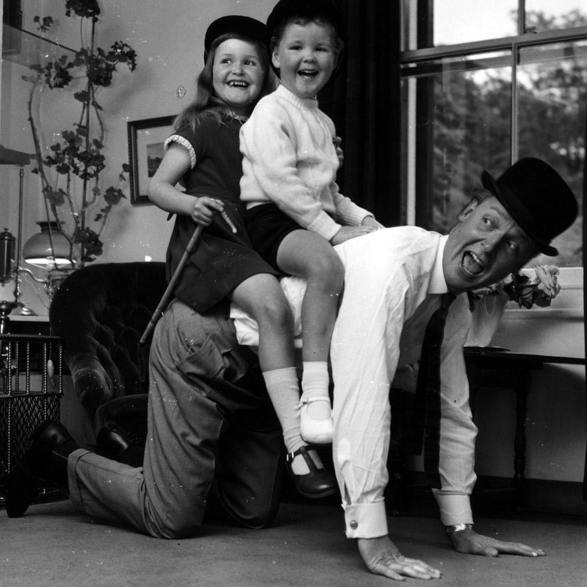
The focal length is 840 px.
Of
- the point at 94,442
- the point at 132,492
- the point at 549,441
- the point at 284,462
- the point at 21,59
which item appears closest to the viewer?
the point at 132,492

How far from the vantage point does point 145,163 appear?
4.68 m

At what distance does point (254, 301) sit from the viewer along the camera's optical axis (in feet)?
7.16

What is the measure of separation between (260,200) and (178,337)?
0.46m

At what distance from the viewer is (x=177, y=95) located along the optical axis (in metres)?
4.59

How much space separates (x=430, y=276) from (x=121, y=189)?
3.02m

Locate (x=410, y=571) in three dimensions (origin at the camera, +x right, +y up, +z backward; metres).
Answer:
(0.26, -0.63, -1.88)

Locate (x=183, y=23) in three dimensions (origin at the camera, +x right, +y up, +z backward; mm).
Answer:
(-603, 1486, -4598)

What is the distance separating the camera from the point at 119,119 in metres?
4.80

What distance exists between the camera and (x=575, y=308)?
354cm

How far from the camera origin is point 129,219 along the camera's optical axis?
473 cm

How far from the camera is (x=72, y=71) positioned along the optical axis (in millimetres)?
4957

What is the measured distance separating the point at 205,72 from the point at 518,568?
174 centimetres

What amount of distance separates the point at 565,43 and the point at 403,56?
734 mm

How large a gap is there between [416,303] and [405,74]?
221cm

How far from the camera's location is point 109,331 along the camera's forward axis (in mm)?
3521

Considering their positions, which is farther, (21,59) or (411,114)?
(21,59)

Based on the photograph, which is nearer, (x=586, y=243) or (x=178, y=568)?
(x=178, y=568)

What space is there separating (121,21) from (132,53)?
34cm

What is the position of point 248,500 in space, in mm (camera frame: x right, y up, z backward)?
(-138, -638, -2576)

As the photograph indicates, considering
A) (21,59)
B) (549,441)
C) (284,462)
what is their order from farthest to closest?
1. (21,59)
2. (549,441)
3. (284,462)

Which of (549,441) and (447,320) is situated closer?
(447,320)

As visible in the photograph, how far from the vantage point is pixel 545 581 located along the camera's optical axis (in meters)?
1.95
